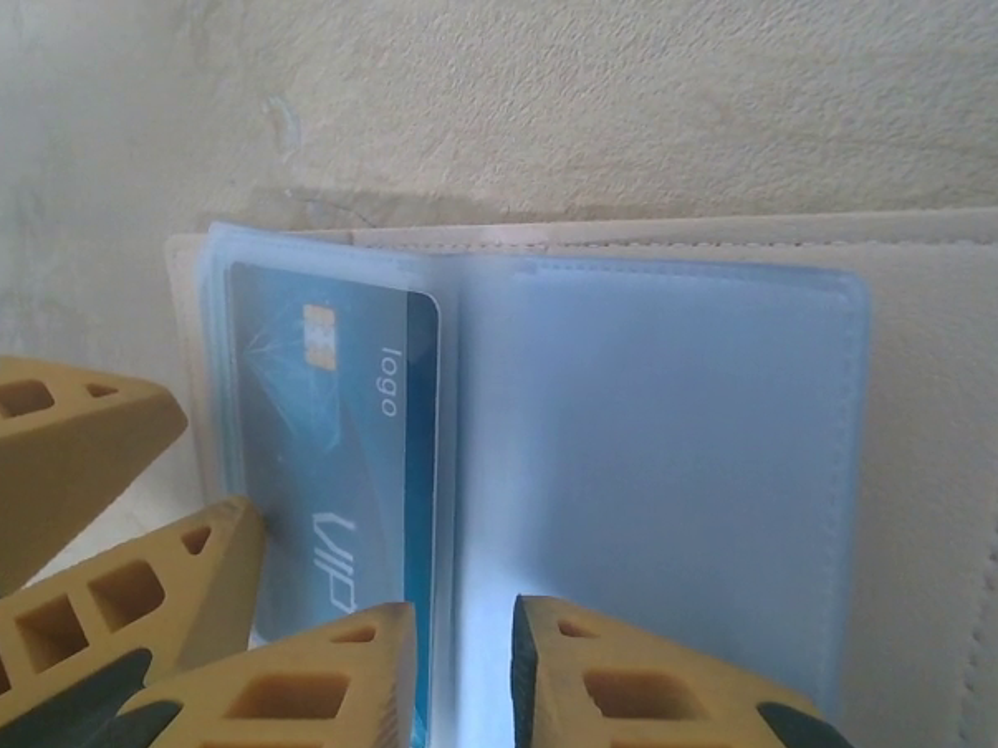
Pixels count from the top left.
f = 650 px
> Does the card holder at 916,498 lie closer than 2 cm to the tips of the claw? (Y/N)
N
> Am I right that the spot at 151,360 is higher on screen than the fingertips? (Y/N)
Y
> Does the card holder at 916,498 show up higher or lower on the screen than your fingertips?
higher
